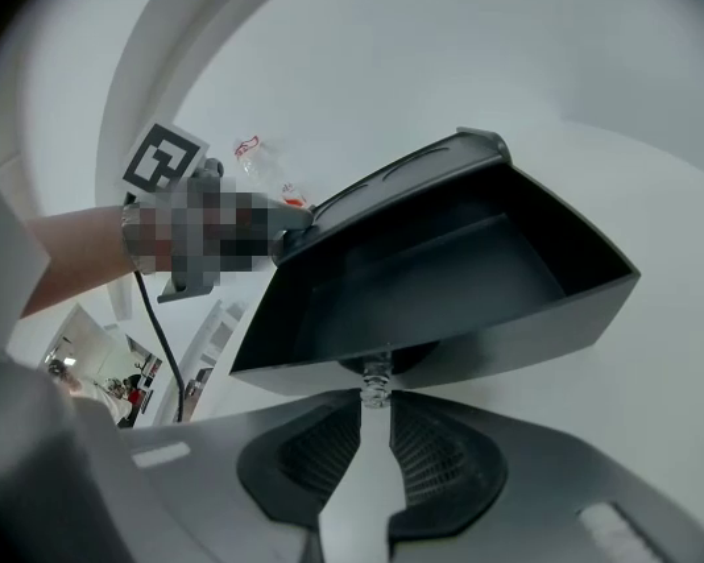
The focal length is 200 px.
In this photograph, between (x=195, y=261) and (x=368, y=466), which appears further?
(x=195, y=261)

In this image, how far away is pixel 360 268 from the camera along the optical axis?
0.230 meters

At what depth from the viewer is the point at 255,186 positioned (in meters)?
0.452

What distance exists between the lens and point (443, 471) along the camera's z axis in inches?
2.02

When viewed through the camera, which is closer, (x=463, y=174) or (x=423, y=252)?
(x=463, y=174)

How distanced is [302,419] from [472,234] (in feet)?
0.637

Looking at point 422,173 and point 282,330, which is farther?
point 282,330

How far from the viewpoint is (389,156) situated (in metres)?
0.418

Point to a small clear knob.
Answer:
(373, 388)

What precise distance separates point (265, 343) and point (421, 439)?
169mm

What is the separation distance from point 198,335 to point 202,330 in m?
0.029

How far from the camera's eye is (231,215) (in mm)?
168

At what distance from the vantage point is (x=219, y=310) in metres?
0.872

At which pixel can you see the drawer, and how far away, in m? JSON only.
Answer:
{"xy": [439, 280], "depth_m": 0.159}

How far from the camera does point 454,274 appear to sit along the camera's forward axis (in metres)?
0.154

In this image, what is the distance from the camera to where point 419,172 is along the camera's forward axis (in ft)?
0.567

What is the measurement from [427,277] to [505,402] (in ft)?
0.377

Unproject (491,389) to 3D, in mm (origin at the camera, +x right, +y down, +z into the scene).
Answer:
(87, 69, 97)

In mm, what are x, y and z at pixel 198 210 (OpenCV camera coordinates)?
(-131, -61, 147)
